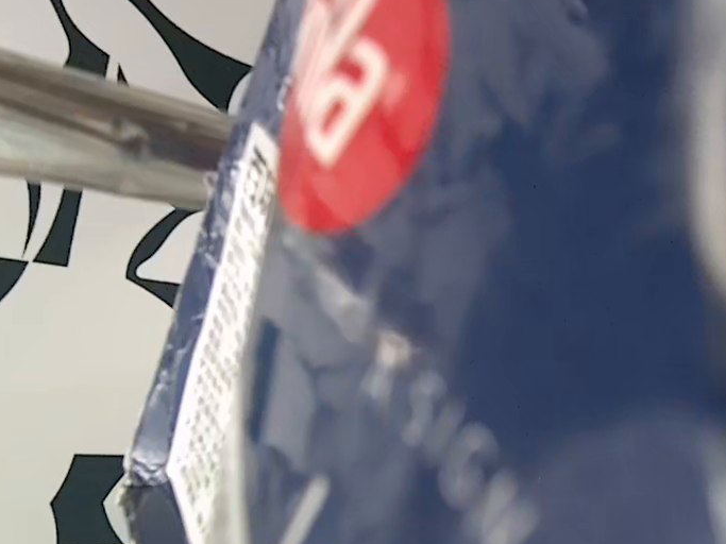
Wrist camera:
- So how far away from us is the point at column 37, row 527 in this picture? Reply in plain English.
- About 67.7cm.
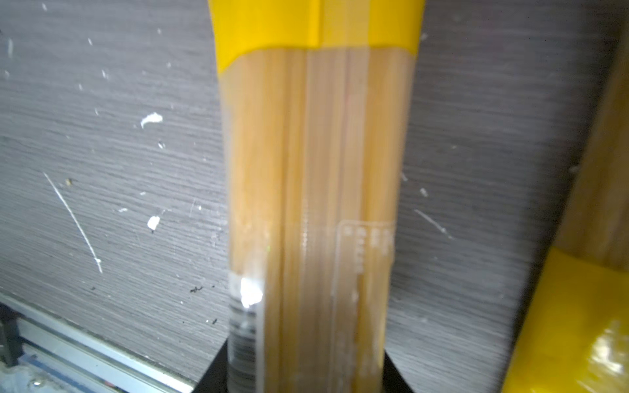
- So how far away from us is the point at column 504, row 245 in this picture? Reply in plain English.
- About 9.1cm.
